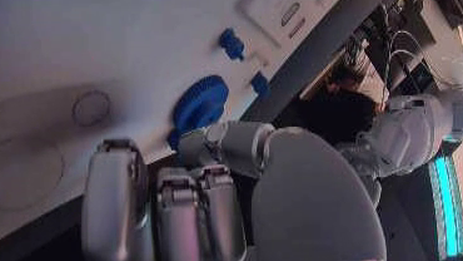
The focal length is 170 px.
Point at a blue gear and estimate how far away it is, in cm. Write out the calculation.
Position in the image: (202, 104)
Endpoints: (173, 123), (227, 88)
Size in pixels = sqrt((227 - 173)^2 + (123 - 88)^2) = 64 px
Real size: about 5.7 cm
Depth = focal length * real size / size in pixels = 170 * 5.7 / 64 = 15.1 cm
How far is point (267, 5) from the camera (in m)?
0.109
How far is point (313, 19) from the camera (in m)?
0.188
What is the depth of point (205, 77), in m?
0.142
